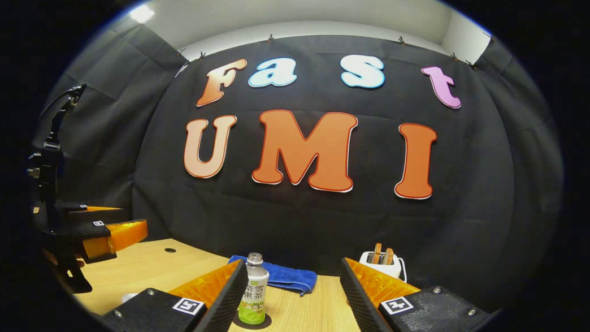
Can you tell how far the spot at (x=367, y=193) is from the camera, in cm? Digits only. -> 53.9
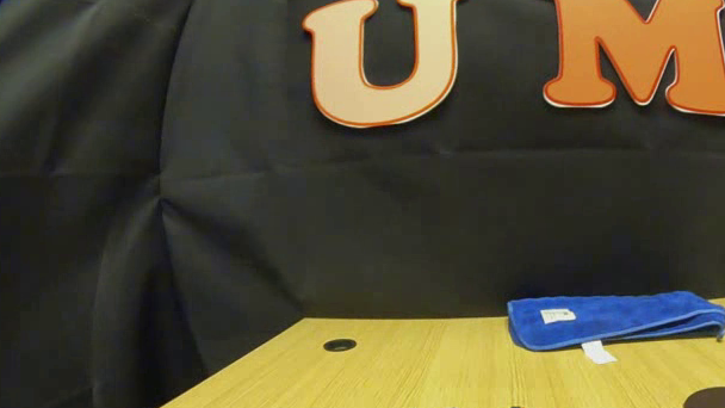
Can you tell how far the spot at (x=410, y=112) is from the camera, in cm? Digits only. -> 64.8
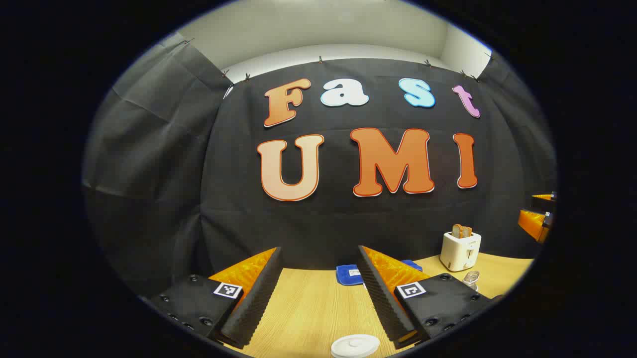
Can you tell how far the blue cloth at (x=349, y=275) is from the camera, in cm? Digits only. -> 54.5
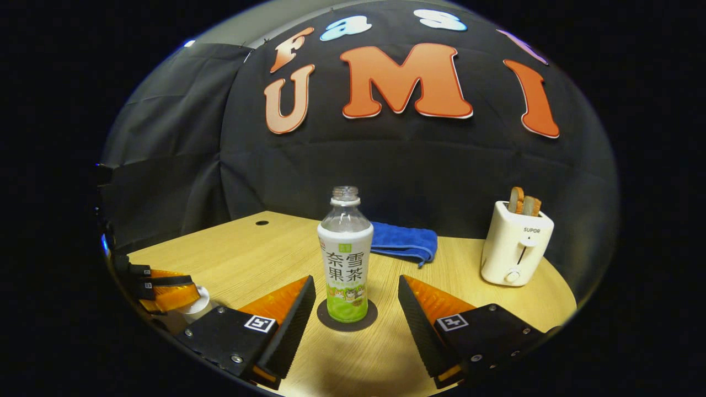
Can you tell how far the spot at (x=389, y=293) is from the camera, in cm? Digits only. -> 27.5
